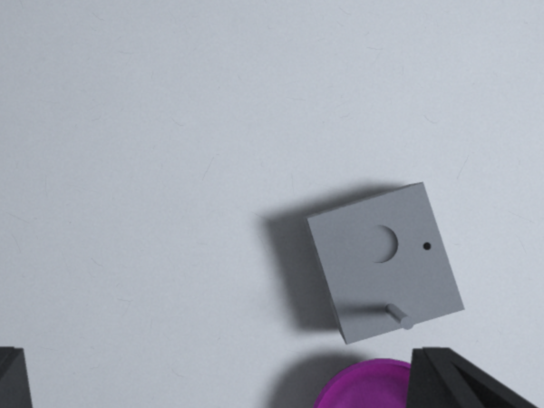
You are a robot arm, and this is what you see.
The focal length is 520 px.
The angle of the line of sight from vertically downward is 0°.
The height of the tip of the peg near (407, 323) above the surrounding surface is 38 mm.
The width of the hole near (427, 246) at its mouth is 5 mm.
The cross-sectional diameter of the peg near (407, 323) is 7 mm.
